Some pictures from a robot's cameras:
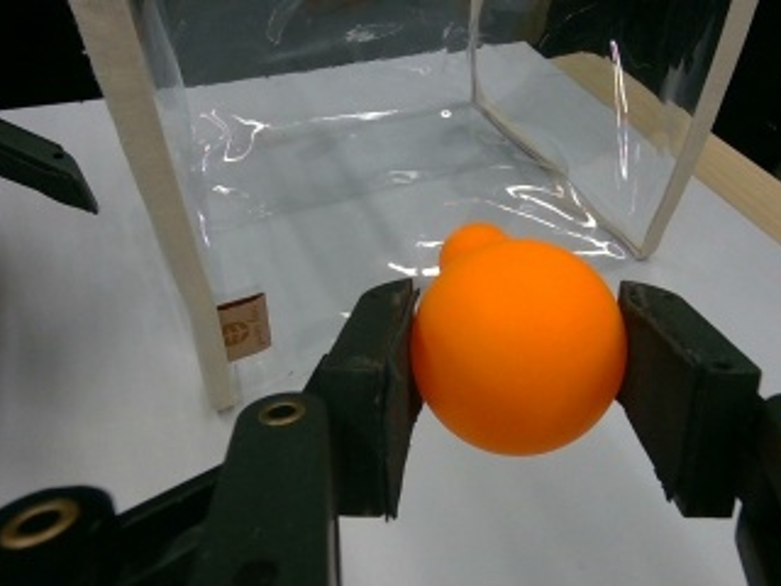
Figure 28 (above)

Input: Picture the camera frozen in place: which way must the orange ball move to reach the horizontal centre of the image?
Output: left
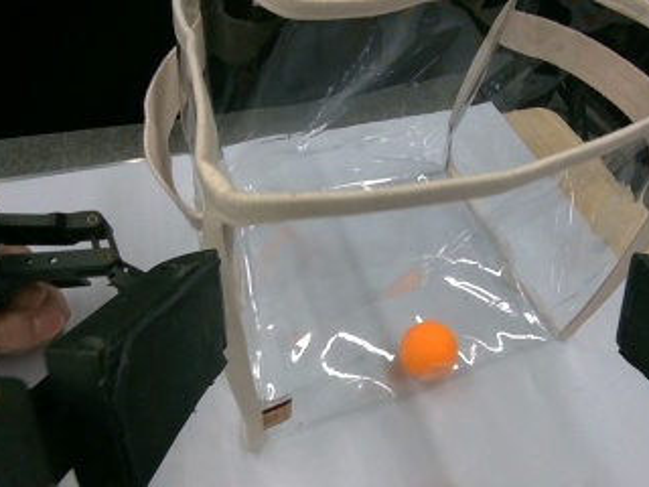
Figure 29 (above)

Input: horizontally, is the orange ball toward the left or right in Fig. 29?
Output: right
